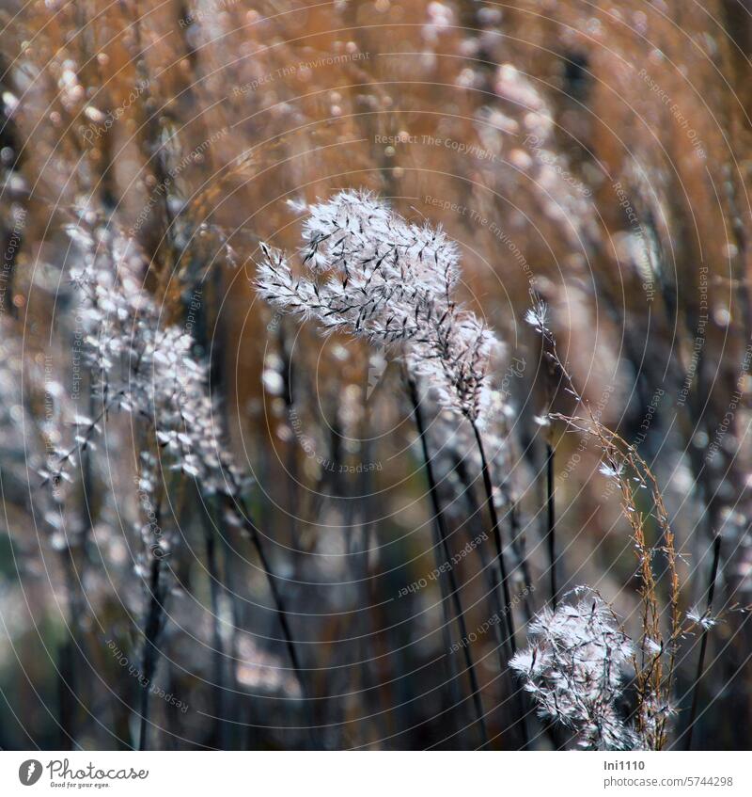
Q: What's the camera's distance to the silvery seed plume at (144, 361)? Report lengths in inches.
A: 26.0 inches.
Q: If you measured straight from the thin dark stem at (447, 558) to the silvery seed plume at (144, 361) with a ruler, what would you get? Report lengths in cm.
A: 25.9 centimetres.
